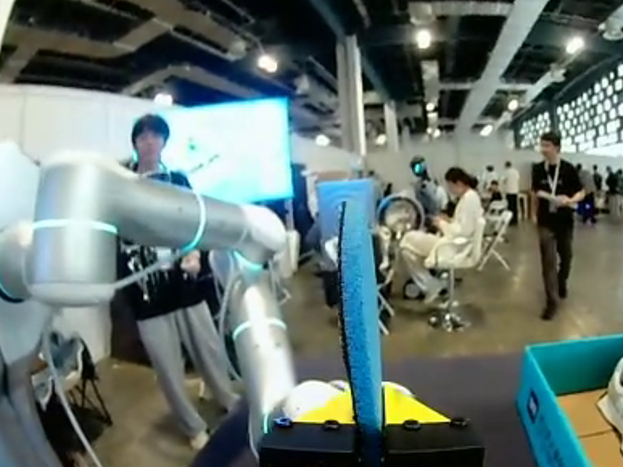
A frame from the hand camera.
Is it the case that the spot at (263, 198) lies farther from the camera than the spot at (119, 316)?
No
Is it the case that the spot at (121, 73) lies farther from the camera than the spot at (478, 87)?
No
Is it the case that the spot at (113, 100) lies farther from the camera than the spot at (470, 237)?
Yes
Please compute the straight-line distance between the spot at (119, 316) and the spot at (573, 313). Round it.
4.2 meters
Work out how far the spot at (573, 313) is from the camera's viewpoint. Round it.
2.3 meters
